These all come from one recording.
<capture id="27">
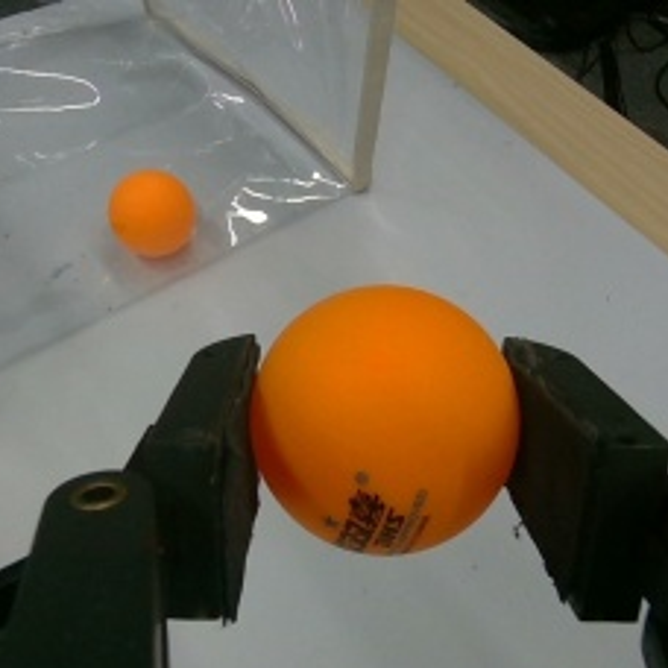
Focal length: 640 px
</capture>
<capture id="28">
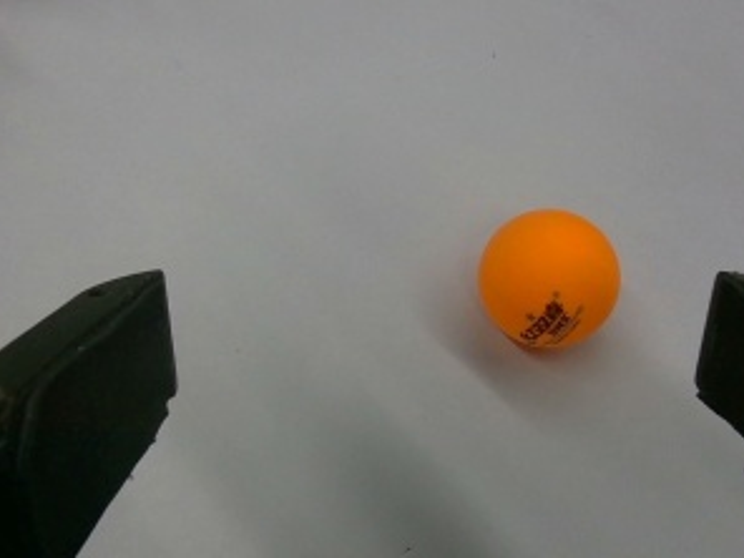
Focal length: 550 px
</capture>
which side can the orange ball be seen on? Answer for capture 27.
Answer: left
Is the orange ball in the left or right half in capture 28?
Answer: right
